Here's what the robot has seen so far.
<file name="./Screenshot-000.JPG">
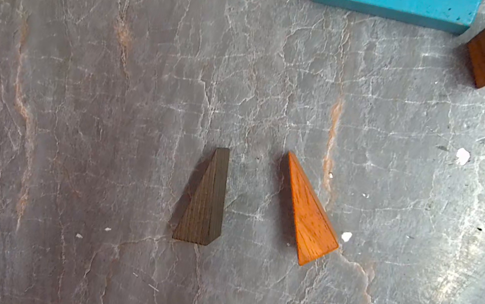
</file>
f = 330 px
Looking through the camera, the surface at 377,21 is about 21.6 cm away.
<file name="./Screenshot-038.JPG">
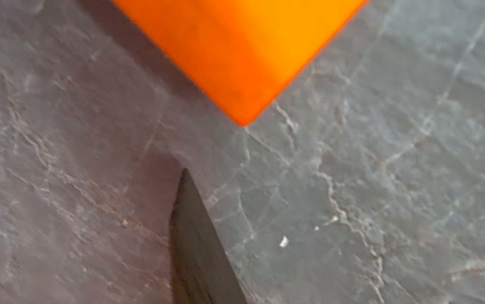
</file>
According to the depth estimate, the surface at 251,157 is 9.1 cm from the camera.
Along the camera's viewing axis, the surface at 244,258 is 10.6 cm out.
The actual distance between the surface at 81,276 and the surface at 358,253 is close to 10.6 cm.
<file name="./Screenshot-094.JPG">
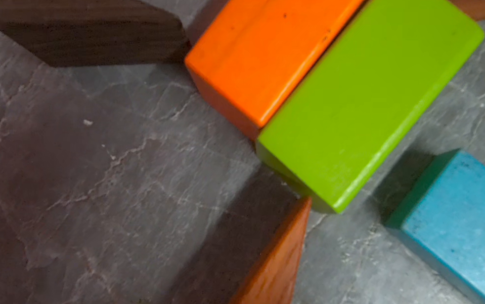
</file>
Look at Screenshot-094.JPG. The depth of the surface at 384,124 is 9.3 cm.
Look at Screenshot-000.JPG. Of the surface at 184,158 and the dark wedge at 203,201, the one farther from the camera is the surface at 184,158.
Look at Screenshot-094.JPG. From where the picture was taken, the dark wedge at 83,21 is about 10.2 cm away.
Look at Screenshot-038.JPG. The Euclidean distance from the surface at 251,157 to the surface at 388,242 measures 4.4 cm.
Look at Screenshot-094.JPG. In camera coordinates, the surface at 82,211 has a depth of 12.2 cm.
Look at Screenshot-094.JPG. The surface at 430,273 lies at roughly 11.3 cm from the camera.
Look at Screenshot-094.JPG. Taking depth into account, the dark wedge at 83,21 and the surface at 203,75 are 4.1 cm apart.
